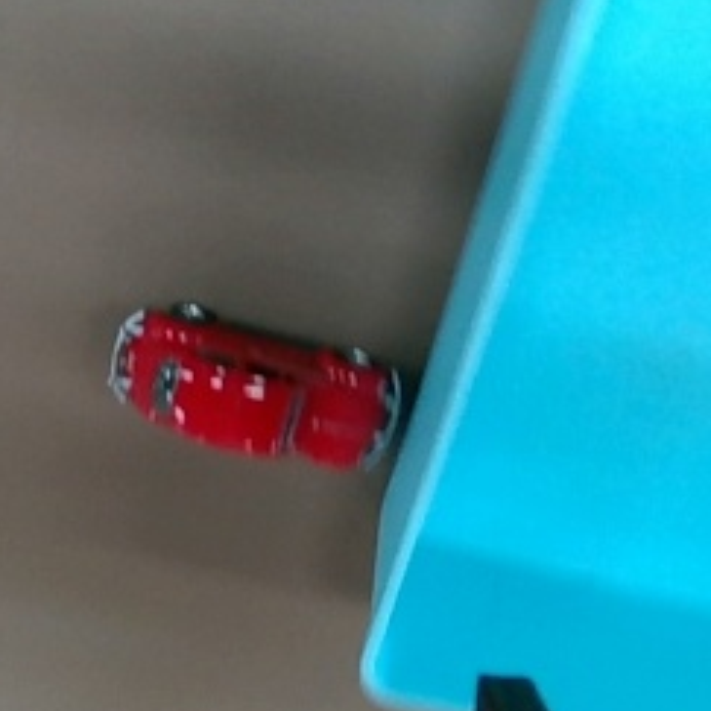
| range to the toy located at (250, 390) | 43.1 centimetres |
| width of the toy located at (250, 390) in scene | 4.7 centimetres |
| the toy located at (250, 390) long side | 11.5 centimetres |
